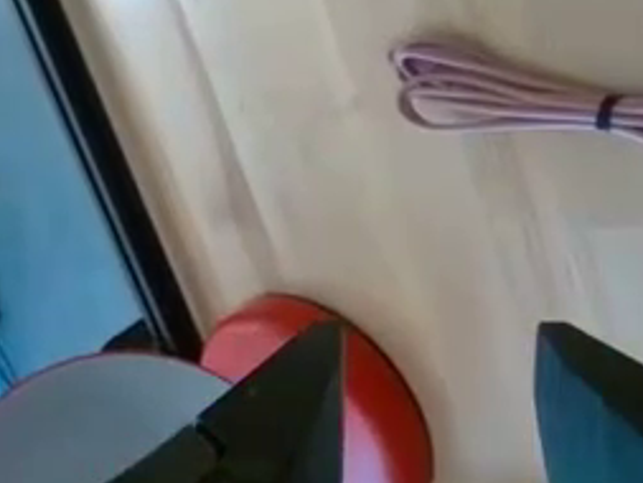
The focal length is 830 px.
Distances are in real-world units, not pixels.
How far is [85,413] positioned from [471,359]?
17.1 cm

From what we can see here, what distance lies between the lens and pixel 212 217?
1.516 feet

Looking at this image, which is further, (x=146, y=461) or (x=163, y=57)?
(x=163, y=57)

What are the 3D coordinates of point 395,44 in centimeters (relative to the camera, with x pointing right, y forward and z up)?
(3.1, 33.6, 8.1)

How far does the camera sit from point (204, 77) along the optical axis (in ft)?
1.370

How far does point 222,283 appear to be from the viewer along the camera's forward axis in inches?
18.90

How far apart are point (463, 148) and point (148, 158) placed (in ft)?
0.695

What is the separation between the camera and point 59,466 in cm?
31.8

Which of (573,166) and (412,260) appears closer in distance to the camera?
(573,166)

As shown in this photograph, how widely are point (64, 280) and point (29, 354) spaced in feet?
1.577

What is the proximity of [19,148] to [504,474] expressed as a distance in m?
2.159

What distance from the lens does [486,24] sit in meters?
0.306

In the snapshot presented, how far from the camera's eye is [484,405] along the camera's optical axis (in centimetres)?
38.7

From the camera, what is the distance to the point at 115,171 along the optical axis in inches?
19.30

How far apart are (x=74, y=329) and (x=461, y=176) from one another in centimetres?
234.9

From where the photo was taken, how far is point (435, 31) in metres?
0.321

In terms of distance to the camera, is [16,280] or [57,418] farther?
[16,280]

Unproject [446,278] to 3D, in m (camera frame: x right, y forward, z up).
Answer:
(0.057, 0.370, -0.017)

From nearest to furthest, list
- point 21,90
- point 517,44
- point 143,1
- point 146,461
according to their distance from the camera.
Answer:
point 146,461 < point 517,44 < point 143,1 < point 21,90

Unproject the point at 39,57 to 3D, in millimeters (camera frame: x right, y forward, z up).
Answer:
(-161, 476, 105)

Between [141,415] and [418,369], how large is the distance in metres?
0.142

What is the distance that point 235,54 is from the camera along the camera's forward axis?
0.398 metres

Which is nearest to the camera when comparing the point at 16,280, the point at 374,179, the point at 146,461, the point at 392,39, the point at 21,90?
the point at 146,461
